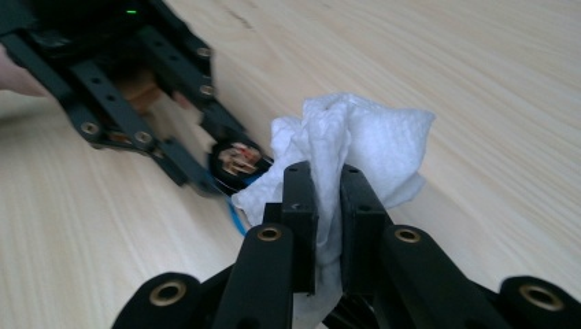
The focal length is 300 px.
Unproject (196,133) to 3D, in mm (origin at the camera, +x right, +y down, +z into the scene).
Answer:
(-73, -24, 232)

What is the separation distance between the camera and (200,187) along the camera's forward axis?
14.8 cm

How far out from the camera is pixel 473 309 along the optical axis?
47mm

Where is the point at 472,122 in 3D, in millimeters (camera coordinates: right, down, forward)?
(131, -30, 214)

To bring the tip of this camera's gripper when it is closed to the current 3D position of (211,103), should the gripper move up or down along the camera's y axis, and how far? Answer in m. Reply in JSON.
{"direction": "up", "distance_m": 0.038}

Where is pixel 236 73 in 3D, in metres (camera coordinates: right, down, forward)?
(-0.048, -0.082, 0.267)

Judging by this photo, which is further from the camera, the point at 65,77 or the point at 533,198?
the point at 533,198

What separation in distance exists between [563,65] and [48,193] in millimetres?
405

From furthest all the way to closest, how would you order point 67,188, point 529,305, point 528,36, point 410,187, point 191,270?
point 528,36 > point 67,188 > point 191,270 > point 410,187 > point 529,305

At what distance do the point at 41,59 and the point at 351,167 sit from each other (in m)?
0.15

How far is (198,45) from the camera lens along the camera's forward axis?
6.36 inches

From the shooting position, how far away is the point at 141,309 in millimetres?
51

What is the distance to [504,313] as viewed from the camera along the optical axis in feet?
0.17

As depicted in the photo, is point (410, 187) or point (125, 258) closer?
point (410, 187)

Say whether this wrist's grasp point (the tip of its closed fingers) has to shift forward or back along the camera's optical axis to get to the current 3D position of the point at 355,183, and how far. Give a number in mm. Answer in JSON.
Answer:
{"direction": "back", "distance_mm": 25}

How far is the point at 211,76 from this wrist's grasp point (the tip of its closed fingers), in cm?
9.3

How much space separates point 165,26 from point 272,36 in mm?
152

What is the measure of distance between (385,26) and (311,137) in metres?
0.24

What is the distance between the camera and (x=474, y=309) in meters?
0.05

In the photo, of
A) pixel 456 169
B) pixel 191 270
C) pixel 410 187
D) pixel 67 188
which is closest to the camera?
pixel 410 187

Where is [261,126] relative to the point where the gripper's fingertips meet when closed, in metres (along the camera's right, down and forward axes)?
(-0.031, -0.035, 0.118)

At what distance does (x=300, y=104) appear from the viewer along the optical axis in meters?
0.24

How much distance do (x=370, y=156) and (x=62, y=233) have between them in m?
0.20

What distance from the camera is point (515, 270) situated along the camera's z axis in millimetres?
158

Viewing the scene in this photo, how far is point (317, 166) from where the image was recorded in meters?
0.09

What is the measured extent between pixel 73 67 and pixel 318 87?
167 mm

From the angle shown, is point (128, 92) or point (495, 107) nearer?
point (128, 92)
